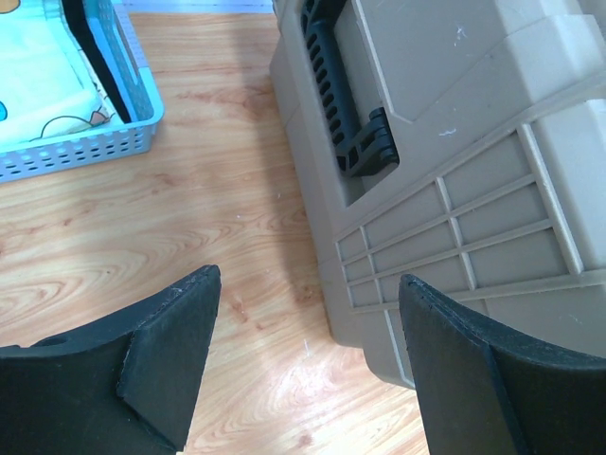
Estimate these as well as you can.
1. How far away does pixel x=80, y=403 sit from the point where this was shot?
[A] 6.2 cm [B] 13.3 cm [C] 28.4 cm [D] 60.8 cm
A
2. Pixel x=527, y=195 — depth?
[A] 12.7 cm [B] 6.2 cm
A
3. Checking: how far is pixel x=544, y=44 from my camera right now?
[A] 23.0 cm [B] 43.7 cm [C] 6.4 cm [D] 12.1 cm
D
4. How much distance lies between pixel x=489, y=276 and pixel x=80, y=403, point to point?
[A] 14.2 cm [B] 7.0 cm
A
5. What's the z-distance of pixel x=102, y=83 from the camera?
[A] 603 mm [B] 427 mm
B
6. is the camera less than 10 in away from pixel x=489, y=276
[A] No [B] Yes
B
